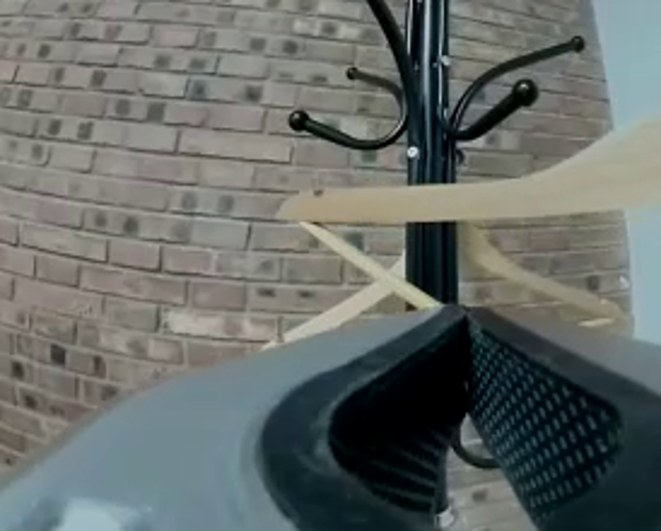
- Camera-to-surface at [580, 146] range in cm? A rough figure will do.
- That's 72 cm.
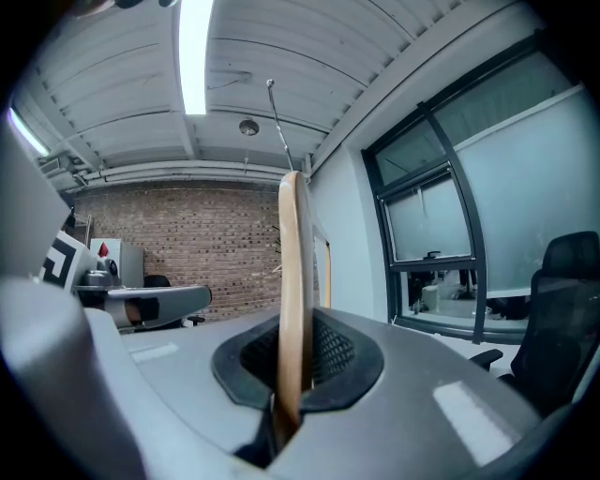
- Camera-to-surface at [319, 288] range in cm? A rough figure will do.
- That's 225 cm.
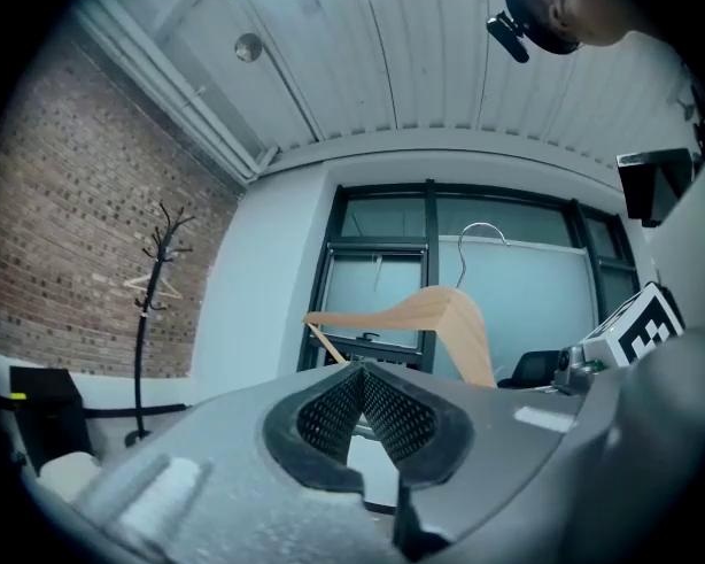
- Camera-to-surface at [463, 159] range in cm? A rough figure will do.
- That's 107 cm.
